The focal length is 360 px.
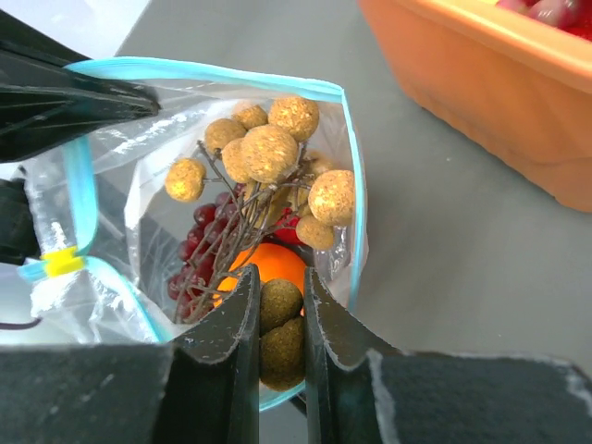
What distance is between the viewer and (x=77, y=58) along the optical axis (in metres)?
0.160

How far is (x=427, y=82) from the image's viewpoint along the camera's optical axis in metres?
0.235

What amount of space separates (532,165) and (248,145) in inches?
6.76

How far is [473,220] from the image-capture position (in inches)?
10.73

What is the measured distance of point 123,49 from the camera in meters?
0.621

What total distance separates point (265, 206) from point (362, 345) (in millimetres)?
124

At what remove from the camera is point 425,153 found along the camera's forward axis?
307 mm

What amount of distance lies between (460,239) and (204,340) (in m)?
0.243

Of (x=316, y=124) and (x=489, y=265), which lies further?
(x=489, y=265)

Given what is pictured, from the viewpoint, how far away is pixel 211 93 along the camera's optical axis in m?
0.176

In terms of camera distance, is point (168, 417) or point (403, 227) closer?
point (168, 417)

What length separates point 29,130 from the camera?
0.167 m

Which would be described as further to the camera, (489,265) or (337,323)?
(489,265)

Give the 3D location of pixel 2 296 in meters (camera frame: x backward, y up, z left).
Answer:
(-0.555, -0.111, 0.455)

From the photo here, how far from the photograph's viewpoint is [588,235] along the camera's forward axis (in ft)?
0.773

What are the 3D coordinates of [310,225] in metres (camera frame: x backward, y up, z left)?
(-0.183, 0.000, -0.007)

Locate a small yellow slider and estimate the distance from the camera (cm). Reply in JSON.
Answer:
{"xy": [61, 264], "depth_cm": 19.1}

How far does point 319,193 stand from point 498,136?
13.3 centimetres
